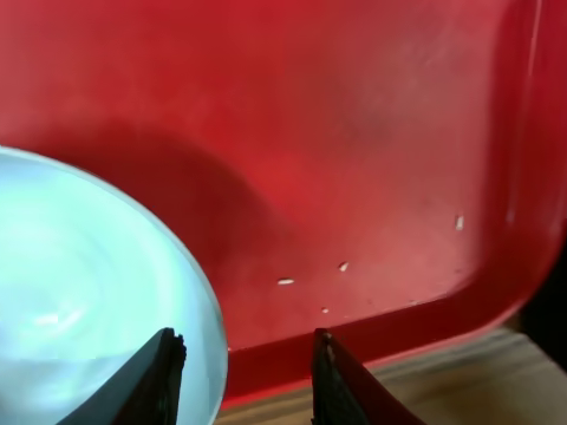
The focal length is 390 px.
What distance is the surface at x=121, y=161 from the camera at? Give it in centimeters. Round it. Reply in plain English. Roughly 12 cm.
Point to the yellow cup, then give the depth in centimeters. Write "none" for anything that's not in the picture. none
